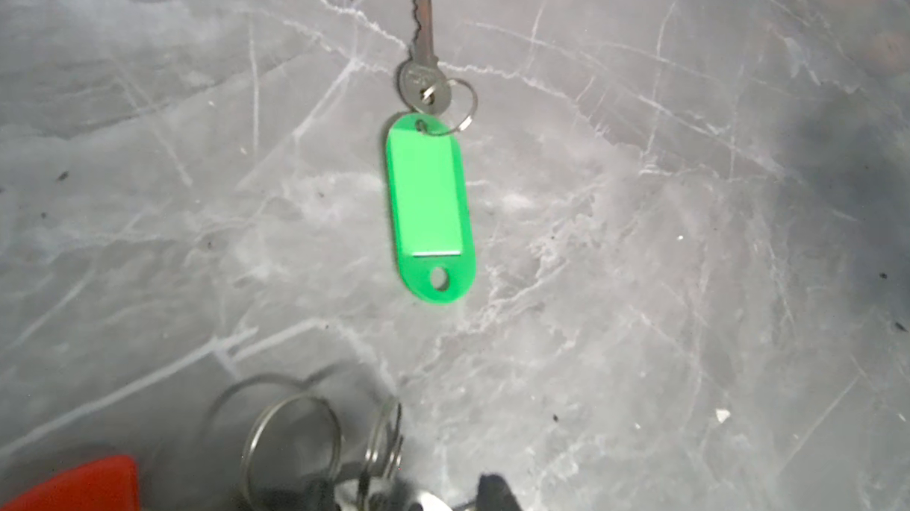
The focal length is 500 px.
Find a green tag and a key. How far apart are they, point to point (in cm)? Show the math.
Green tag: pixel (426, 194), depth ≈ 13.2 cm
Key: pixel (426, 95), depth ≈ 14.2 cm
Difference in the image plane ≈ 2.7 cm
Depth difference = 14.2 - 13.2 = 1.0 cm
Distance = √(difference in the image plane² + depth difference²) = √(2.7² + 1.0²) = 2.9 cm
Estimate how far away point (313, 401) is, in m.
0.110
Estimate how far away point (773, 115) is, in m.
0.215
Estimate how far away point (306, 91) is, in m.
0.129
